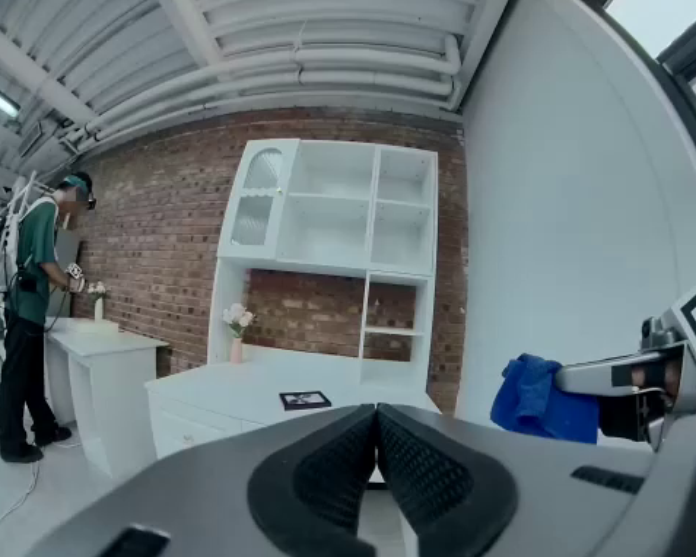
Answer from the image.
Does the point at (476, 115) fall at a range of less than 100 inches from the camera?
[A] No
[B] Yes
B
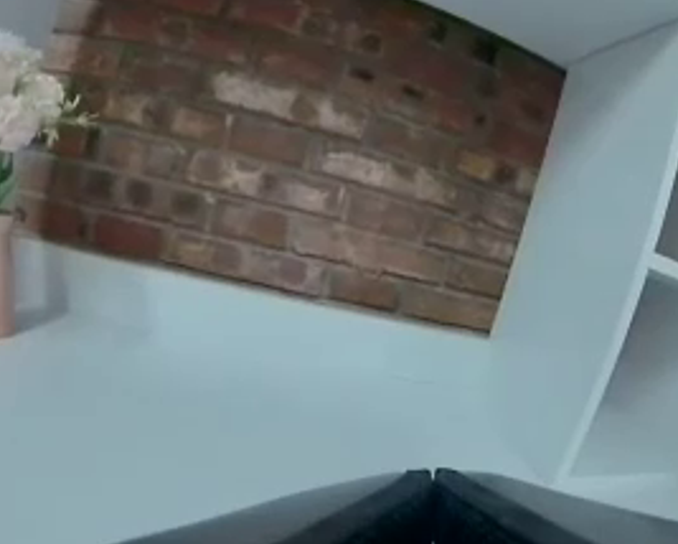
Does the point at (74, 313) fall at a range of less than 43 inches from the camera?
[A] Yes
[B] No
A
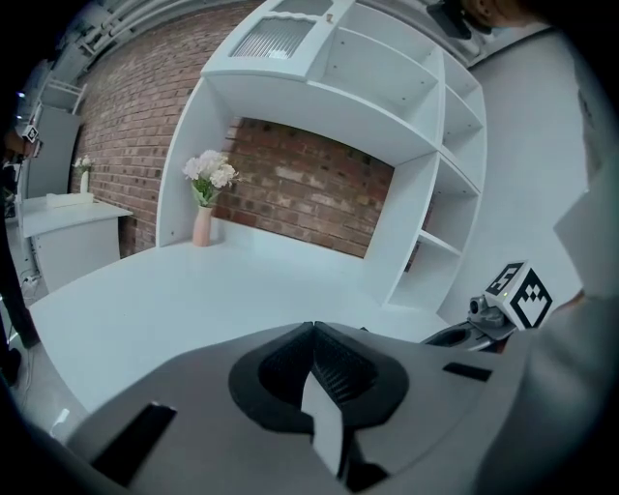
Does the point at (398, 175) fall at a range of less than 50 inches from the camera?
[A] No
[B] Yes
B
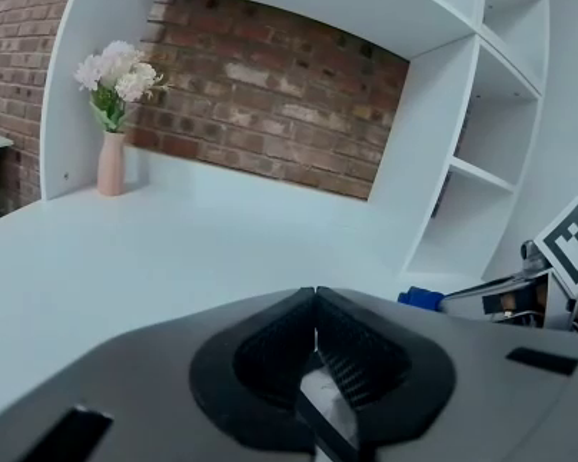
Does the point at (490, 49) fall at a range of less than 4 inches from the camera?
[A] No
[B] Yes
A
